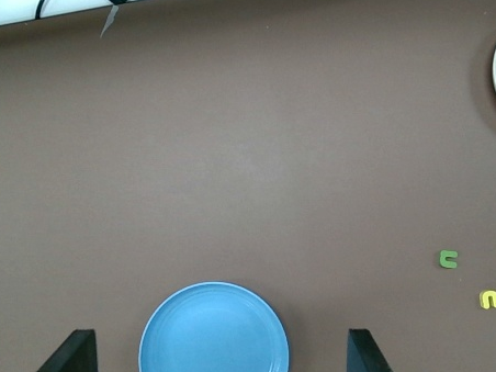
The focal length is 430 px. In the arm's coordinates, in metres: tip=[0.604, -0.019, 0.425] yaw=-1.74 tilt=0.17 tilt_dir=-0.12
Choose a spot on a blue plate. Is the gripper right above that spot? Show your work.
Blue plate: at (213, 357)
Where the gripper would land: (247, 246)
Error right in the image ≈ -0.048 m
Error up in the image ≈ -0.147 m
Image right, in the arm's axes = (cos(yaw), sin(yaw)) = (cos(-1.74), sin(-1.74)) = (-0.168, -0.986)
Image up, in the arm's axes = (-sin(yaw), cos(yaw)) = (0.986, -0.168)
Move = error right · image right + error up · image up = -0.048 · (-0.168, -0.986) + (-0.147) · (0.986, -0.168) = (-0.137, 0.072) m
Goal = tip + move = (0.604, -0.019) + (-0.137, 0.072) = (0.467, 0.053) m
Length of the move = √((-0.137)² + 0.072²) = 0.155 m
Lined up (within 0.02 m)? 0.155 ≥ 0.02, so no
